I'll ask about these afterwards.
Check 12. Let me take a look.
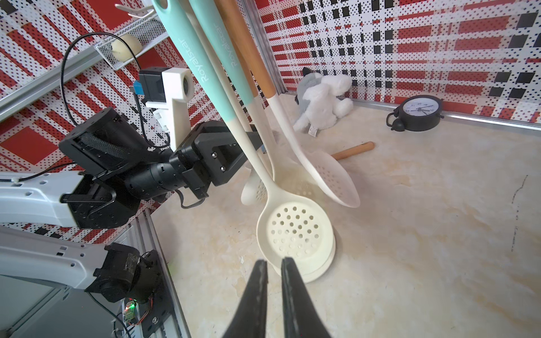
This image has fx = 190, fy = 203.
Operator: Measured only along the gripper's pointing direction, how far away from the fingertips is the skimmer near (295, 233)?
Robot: 14.2 cm
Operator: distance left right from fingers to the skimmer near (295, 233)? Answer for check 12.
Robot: Right 3.2 cm
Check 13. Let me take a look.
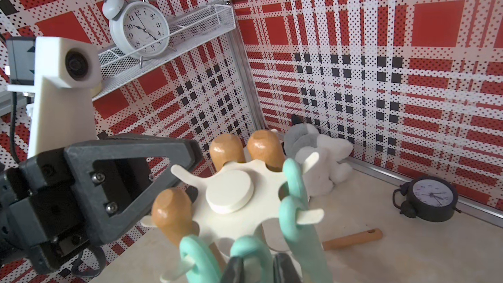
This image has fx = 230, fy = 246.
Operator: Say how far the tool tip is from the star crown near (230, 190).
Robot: 4.8 cm
